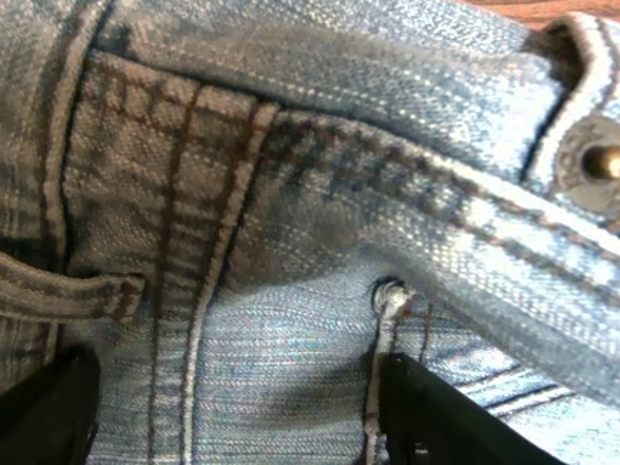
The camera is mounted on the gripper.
Input: Which way, left or right, should the robot turn its wrist to bring the round brass-coloured rivet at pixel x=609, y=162 to the middle of the picture?
A. left B. right
Output: B.
Input: Is the round brass-coloured rivet closer to the image's left edge than to its right edge?
A. yes B. no
Output: B.
